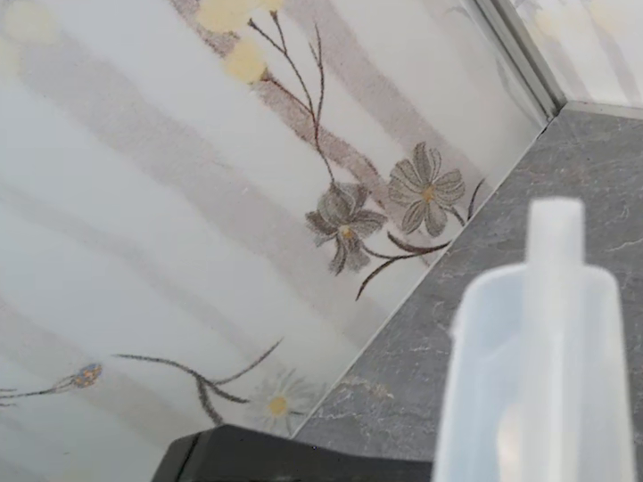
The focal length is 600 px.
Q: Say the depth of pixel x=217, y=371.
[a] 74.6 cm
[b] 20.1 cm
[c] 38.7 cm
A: [a] 74.6 cm
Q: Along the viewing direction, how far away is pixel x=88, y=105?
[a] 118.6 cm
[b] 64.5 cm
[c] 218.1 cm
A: [b] 64.5 cm
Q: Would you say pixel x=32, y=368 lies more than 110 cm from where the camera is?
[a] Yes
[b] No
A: [b] No
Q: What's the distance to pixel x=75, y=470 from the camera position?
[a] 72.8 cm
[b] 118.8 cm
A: [a] 72.8 cm
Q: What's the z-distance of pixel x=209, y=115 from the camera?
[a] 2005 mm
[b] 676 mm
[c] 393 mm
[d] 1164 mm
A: [b] 676 mm
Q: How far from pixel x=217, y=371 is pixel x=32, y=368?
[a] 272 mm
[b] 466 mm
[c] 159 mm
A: [c] 159 mm
